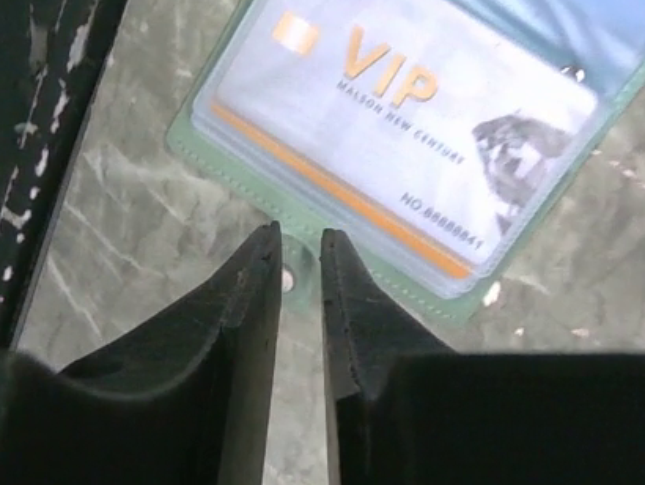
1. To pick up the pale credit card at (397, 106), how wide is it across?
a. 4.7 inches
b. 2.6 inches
b
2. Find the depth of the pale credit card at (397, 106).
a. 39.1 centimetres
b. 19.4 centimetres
b
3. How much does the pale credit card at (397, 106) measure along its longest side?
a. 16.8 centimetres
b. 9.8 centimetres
b
